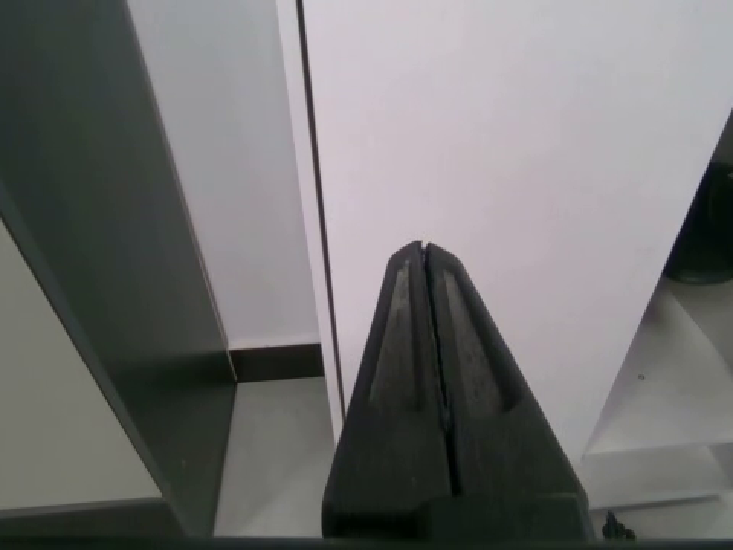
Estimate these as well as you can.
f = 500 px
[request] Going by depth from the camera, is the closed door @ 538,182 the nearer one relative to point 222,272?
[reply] Yes.
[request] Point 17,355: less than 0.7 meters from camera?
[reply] Yes.
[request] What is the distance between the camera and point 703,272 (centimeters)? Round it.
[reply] 42 centimeters.
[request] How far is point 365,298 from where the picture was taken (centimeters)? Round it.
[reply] 34 centimeters.
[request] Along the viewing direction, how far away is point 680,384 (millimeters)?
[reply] 593 millimeters.
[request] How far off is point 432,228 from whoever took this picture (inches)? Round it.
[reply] 12 inches.
